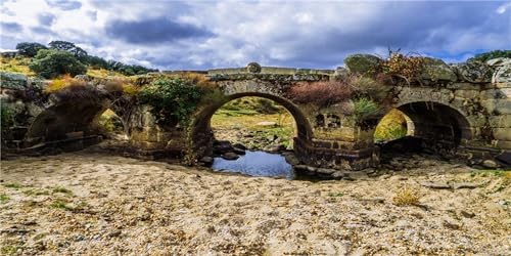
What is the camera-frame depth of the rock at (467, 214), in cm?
714.1
